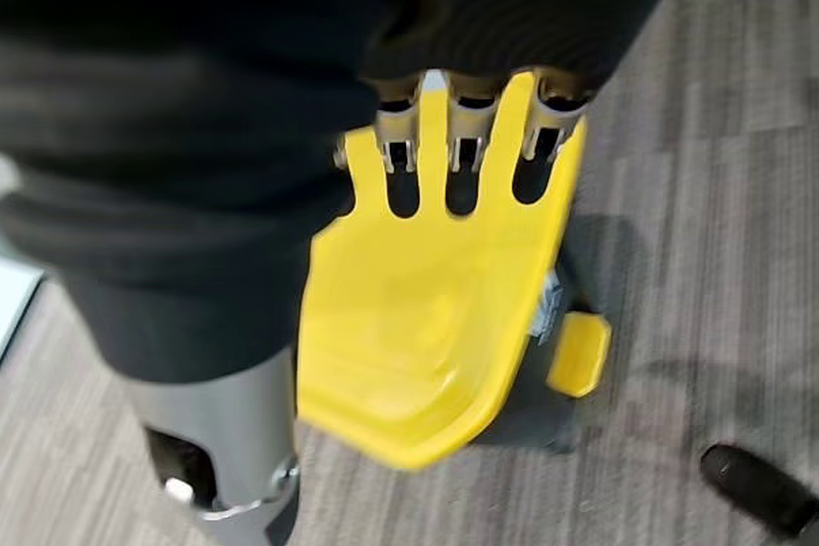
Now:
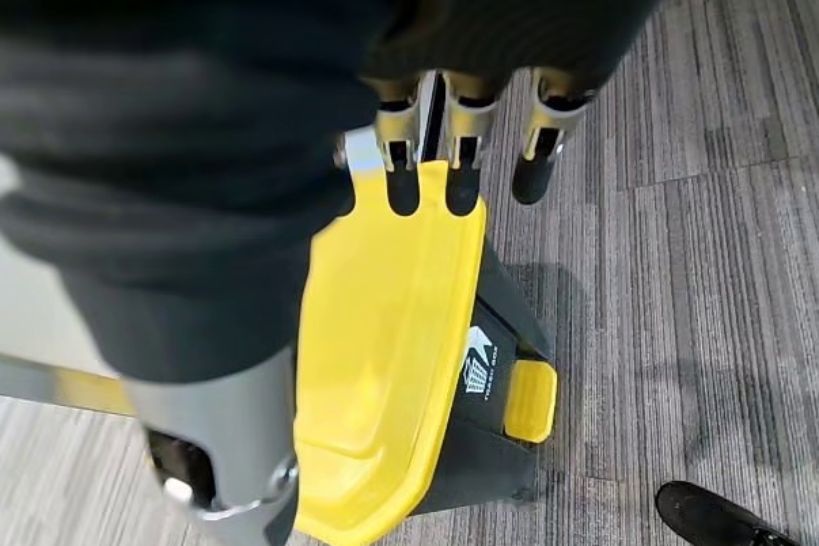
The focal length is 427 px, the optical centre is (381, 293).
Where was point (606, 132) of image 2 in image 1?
[691, 76]
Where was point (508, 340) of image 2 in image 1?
[566, 285]
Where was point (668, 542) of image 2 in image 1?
[706, 505]
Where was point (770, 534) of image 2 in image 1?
out of view
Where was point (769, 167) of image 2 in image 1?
out of view
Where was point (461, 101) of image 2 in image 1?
on the gripper
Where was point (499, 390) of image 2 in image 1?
[551, 335]
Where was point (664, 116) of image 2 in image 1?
[761, 60]
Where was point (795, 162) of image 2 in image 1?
out of view
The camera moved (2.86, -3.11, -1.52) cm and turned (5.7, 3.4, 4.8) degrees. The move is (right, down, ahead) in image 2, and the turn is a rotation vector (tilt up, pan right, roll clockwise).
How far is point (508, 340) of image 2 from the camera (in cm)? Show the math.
Match in image 1: (566, 285)
Lens distortion: small
Without the rotation = (566, 285) rotated by (-5.7, -3.4, -4.8) degrees = (537, 313)
Shift in x = 537 - 508 = 29 px
Pixels from centre = 537 - 381 = 156 px
Depth = (focal length * move right - pixels from centre * move ahead) / shift = (427 * 2.86 - 156 * (-1.52)) / 29 = (1221.22 - (-237.12)) / 29 = 1458.34 / 29 = 50.3 cm
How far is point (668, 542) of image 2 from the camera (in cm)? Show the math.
Match in image 1: (706, 505)
Lens distortion: small
Without the rotation = (706, 505) rotated by (-5.7, -3.4, -4.8) degrees = (701, 522)
Shift in x = 701 - 668 = 33 px
Pixels from centre = 701 - 381 = 320 px
Depth = (focal length * move right - pixels from centre * move ahead) / shift = (427 * 2.86 - 320 * (-1.52)) / 33 = (1221.22 - (-486.4)) / 33 = 1707.62 / 33 = 51.7 cm
